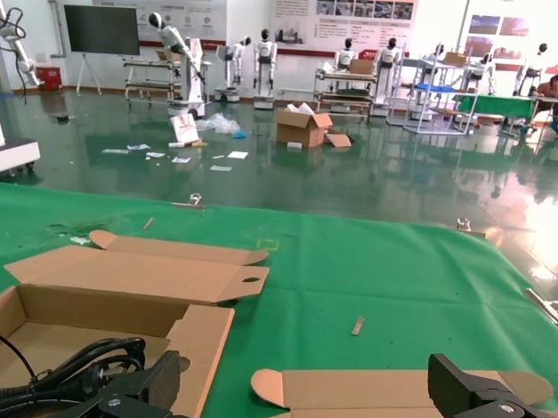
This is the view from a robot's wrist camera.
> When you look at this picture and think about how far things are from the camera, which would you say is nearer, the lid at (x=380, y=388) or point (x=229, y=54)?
the lid at (x=380, y=388)
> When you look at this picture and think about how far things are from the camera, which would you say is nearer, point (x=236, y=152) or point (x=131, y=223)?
point (x=131, y=223)
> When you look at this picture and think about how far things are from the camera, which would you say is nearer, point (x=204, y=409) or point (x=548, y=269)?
point (x=204, y=409)
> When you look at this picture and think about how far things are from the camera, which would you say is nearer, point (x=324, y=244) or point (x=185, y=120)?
point (x=324, y=244)
